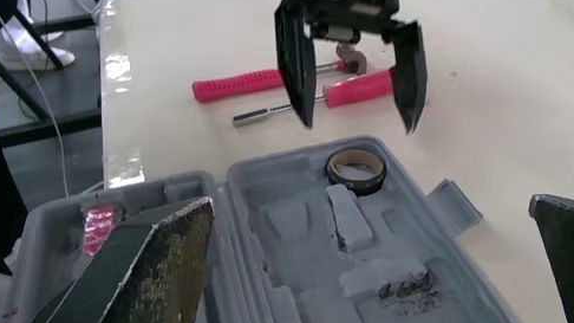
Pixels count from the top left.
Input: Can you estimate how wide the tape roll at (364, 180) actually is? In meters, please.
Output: 0.043 m
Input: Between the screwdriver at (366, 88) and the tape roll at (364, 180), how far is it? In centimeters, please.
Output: 13.2 cm
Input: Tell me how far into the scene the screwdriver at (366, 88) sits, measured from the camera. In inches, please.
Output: 16.6 in
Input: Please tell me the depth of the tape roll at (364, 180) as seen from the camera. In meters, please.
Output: 0.321 m
